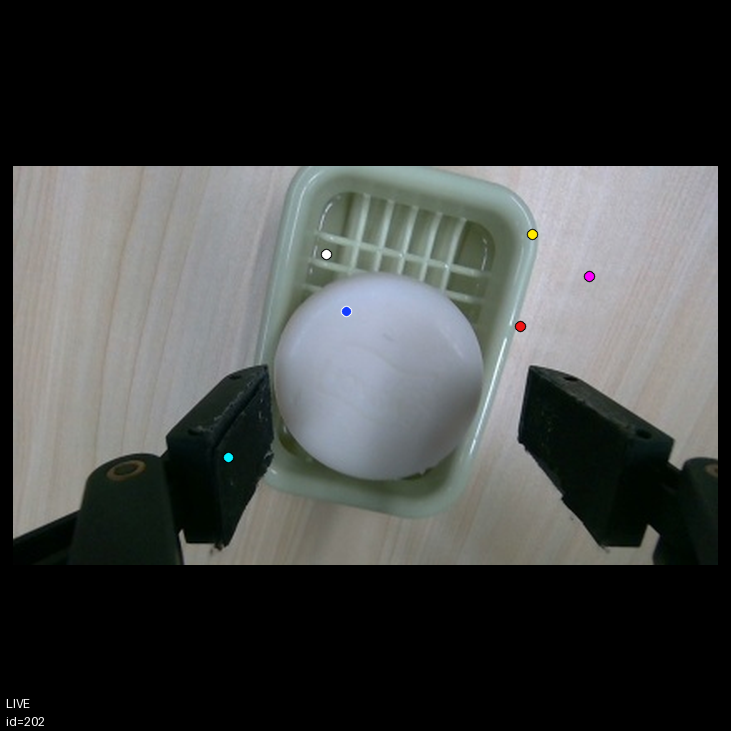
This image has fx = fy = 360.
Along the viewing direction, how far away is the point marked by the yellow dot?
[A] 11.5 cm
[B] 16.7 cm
A
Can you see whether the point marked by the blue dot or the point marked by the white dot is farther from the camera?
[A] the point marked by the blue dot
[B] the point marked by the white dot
B
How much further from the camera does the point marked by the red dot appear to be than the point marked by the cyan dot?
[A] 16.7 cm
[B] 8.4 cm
B
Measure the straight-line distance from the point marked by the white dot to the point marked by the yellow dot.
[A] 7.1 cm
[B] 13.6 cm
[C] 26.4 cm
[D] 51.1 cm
A
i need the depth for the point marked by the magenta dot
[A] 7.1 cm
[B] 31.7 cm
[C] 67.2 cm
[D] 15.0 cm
D
